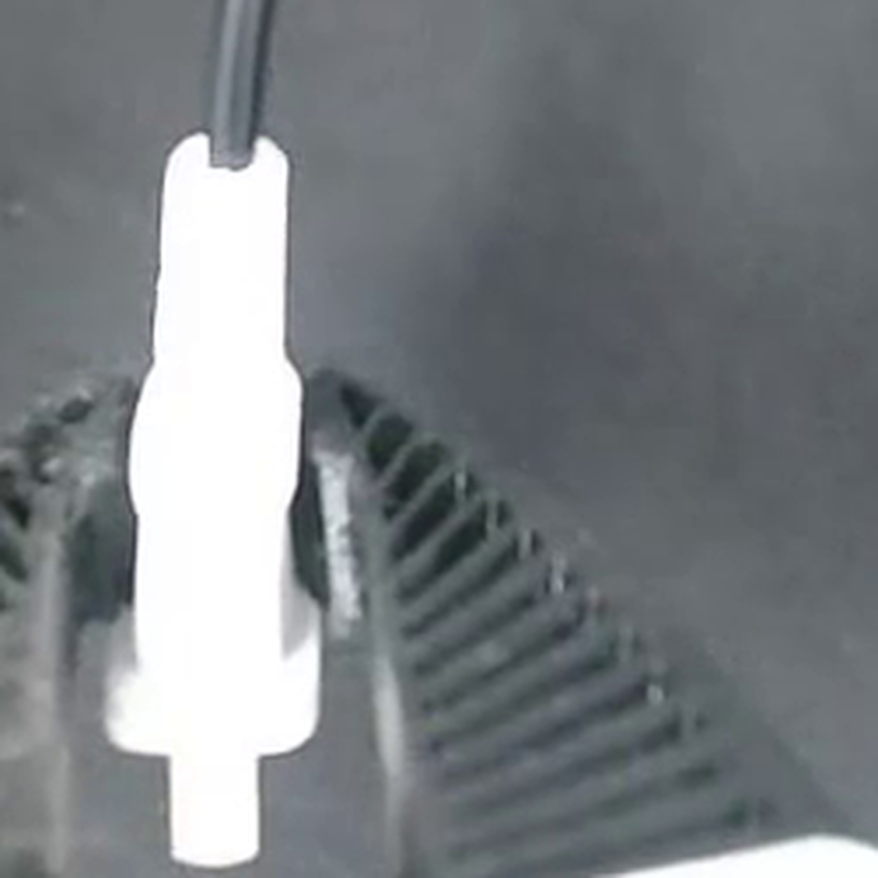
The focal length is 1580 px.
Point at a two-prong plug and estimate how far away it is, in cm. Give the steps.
Position in the image: (222, 285)
Endpoints: (201, 866), (257, 141)
Size in pixels = √((257 − 201)² + (866 − 141)²) = 727 px
Real size ≈ 5.6 cm
Distance = focal length × real size / size in pixels = 1580 × 5.6 / 727 = 12.2 cm
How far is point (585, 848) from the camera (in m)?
0.08
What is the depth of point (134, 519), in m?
0.12
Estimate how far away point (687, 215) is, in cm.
15.6
